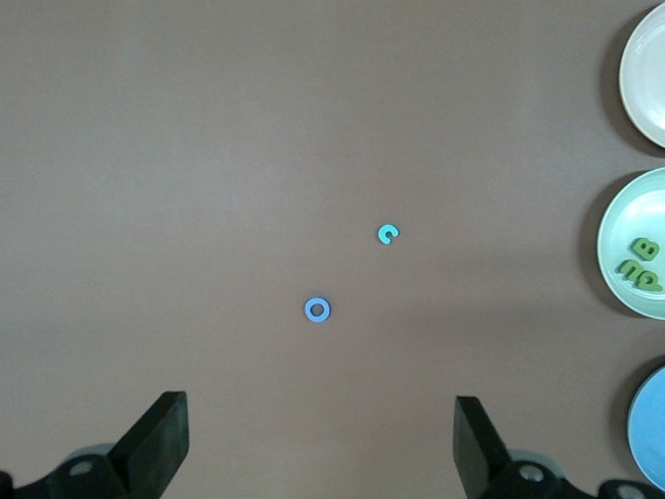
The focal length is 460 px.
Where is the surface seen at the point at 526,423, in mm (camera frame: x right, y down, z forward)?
(265, 237, 607)

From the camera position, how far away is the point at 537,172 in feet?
1.910

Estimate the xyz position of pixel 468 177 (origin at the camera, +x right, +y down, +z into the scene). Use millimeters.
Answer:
(179, -94, 587)

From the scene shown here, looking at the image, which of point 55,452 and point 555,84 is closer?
point 555,84

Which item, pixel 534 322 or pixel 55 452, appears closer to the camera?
pixel 534 322

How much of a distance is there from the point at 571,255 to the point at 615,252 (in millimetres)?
55

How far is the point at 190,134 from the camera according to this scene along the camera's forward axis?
0.597 meters

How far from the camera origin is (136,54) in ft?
1.942

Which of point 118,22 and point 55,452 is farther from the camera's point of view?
point 55,452

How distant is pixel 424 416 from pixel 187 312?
349 millimetres

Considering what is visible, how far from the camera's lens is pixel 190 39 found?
58.8cm

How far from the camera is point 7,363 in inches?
24.77

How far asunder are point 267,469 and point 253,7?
614 mm

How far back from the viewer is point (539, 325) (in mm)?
597

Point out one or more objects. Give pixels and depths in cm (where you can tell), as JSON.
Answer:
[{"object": "teal letter", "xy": [388, 236], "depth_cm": 59.5}, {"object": "blue ring letter", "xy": [317, 309]}]

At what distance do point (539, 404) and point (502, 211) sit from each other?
26.8 cm

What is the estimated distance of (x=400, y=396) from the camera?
2.006 feet

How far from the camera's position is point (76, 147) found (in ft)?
1.982
